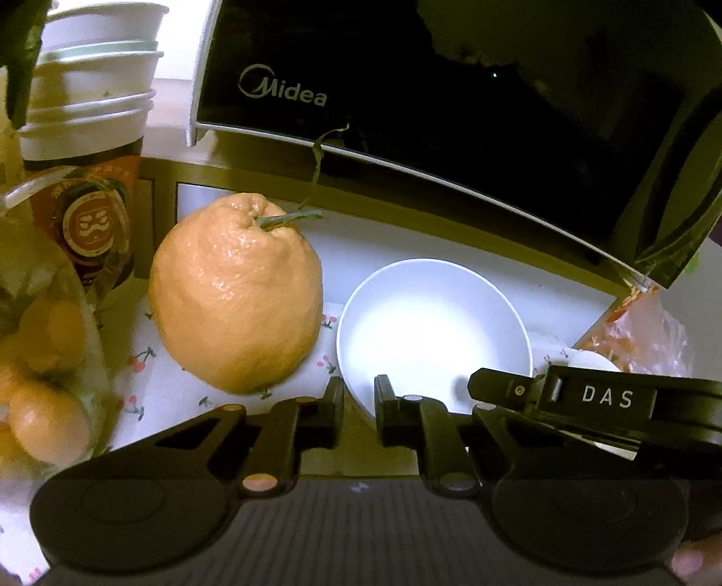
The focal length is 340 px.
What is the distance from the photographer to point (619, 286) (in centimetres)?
29.9

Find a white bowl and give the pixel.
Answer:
(429,329)

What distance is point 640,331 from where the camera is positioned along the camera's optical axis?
1.351 feet

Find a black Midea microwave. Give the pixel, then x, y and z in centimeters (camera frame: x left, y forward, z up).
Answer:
[429, 90], at (-3.1, 12.0, 9.2)

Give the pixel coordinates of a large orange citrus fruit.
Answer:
(237, 293)

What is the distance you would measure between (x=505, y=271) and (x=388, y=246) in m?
0.109

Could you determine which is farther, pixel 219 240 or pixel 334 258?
pixel 334 258

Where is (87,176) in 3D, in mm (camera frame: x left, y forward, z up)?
(124, 108, 59)

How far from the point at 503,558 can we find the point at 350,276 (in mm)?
222

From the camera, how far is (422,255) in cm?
24.5

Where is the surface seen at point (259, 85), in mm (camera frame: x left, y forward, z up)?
(40, 111, 90)

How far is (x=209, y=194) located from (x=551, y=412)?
0.219m

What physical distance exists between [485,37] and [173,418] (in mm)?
227

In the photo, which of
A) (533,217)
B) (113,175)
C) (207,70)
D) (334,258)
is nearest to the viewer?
(207,70)

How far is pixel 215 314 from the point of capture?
0.123 meters

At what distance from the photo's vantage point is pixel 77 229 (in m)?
0.119

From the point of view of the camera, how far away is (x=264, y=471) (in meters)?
0.062

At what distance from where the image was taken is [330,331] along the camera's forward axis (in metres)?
0.220

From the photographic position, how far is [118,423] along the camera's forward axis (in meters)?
0.125

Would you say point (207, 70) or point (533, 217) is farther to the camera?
point (533, 217)
